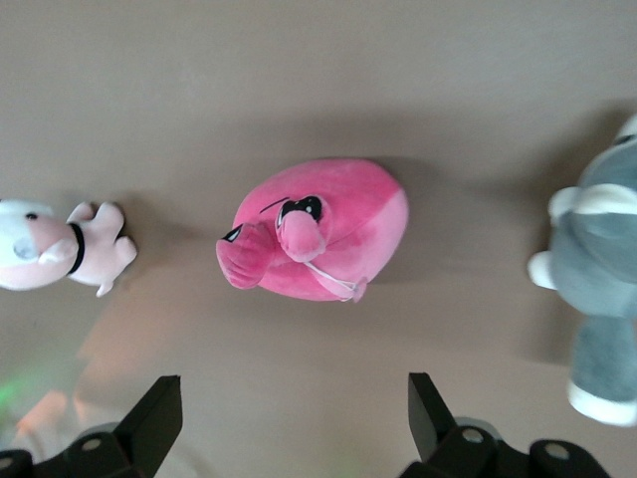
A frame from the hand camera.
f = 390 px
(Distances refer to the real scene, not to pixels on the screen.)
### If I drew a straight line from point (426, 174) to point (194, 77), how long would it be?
29.9 cm

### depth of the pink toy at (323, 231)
29.9 cm

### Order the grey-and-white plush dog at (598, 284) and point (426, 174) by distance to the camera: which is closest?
The grey-and-white plush dog at (598, 284)

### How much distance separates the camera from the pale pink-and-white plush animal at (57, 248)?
44.2 cm

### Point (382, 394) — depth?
54.1 cm

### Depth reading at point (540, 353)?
45.1 cm

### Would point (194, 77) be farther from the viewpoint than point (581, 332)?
Yes

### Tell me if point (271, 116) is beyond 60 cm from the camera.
No

